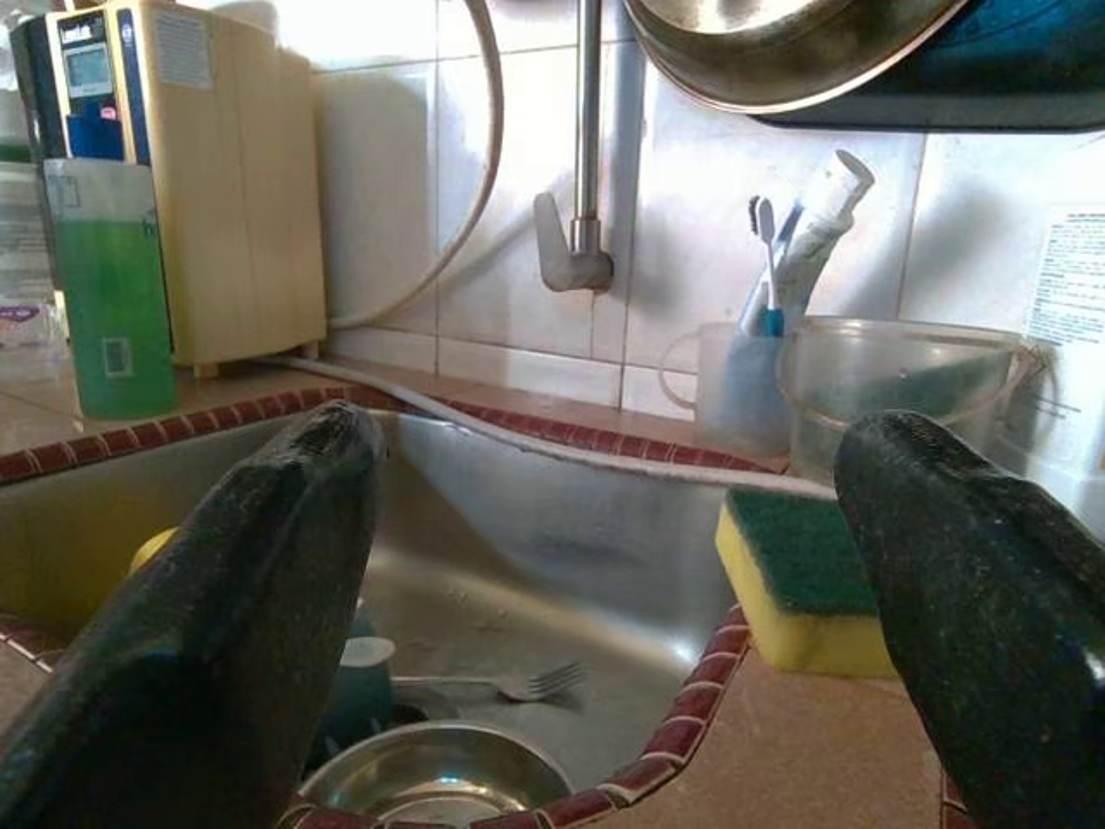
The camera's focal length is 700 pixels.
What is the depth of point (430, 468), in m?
0.56
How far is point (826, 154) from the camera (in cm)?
44.9
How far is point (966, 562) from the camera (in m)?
0.07
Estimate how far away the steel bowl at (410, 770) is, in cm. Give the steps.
Physical span ≈ 12.1 cm
Opposite edges: (325, 765), (564, 780)
Span in the image = sqrt((564 - 325)^2 + (780 - 765)^2) = 239 px
Depth = focal length * physical span / span in the image = 700 * 12.1 / 239 = 35.4 cm
